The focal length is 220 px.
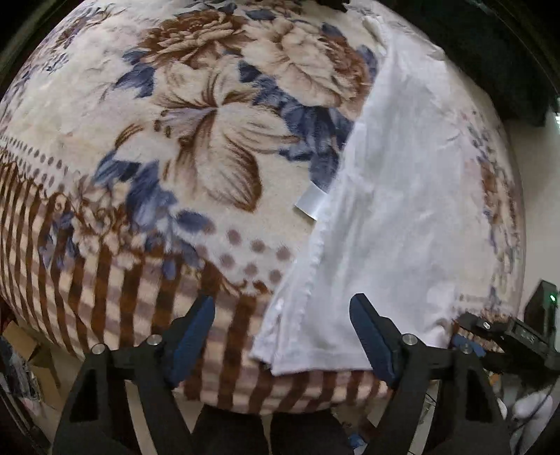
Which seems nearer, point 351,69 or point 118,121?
point 118,121

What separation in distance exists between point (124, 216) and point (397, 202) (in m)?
0.24

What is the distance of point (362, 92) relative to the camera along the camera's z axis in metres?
0.20

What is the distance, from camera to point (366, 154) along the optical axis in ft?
0.59

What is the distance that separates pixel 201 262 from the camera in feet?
0.48

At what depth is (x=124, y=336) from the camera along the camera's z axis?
123mm

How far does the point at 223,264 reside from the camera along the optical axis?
149mm

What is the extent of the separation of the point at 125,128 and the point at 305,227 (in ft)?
0.59

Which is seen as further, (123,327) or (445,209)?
(445,209)

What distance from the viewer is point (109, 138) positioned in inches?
5.08

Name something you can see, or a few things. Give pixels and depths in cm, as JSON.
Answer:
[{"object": "shirt", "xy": [385, 210], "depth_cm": 18.2}, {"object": "blanket", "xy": [158, 140], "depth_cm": 14.1}]

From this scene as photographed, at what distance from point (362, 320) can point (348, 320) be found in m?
0.08

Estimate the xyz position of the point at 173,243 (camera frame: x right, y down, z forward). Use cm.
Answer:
(-7.8, 0.7, 14.1)

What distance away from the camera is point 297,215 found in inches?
6.49

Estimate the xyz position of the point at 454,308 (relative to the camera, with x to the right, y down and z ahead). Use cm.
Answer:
(22.7, 9.7, 19.9)

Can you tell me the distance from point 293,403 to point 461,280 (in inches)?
10.14

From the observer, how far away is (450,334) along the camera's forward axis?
0.19 m
